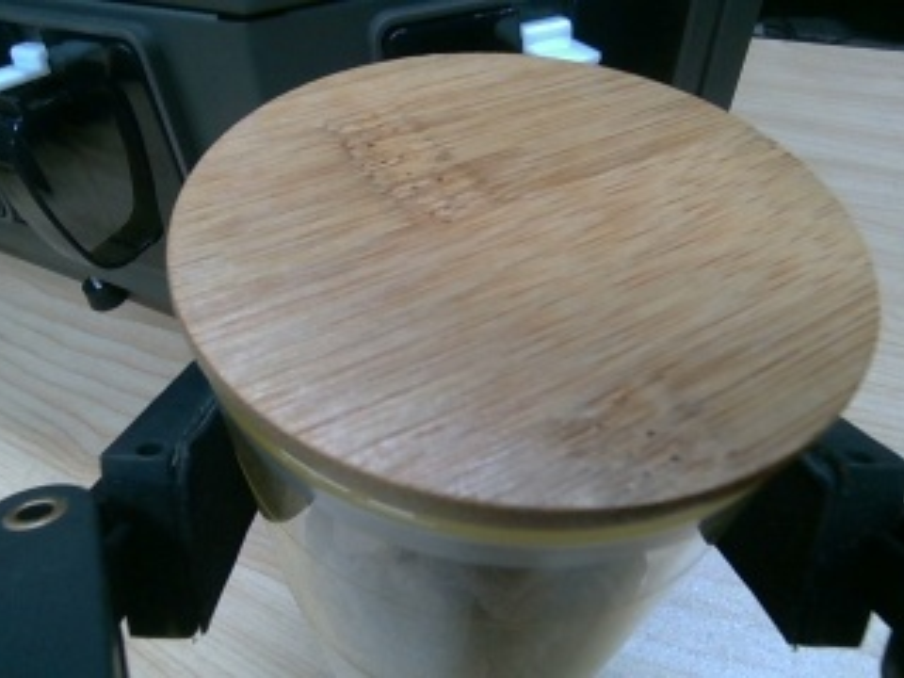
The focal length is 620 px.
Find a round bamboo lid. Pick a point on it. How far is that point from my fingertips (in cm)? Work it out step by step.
Where the fingertips would meet: at (465, 374), depth ≈ 11.2 cm
Round bamboo lid: at (524, 281), depth ≈ 6.2 cm
Ahead = object depth - fingertip depth = 6.2 - 11.2 = -5.0 cm
Right of the fingertips ≈ 0.2 cm
Down from the fingertips ≈ -1.2 cm
Total distance = √(ahead² + right² + down²) = √((-5.0)² + 0.2² + (-1.2)²) = 5.1 cm
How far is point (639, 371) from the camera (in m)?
0.06
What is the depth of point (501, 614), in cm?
6.1
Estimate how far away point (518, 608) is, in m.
0.06
